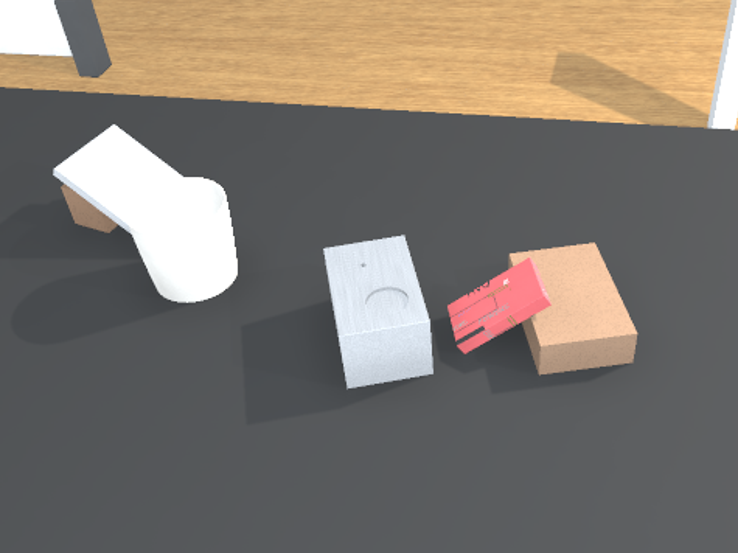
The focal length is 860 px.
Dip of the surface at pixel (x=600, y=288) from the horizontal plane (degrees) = 0°
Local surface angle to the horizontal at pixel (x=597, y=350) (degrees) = 90°
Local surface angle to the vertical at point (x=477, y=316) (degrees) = 59°
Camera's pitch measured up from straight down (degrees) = 51°
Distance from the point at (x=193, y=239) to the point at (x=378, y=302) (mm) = 169 millimetres
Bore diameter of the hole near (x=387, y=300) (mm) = 32 millimetres
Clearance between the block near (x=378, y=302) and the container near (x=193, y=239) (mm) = 91 millimetres
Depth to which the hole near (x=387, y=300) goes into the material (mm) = 3 millimetres
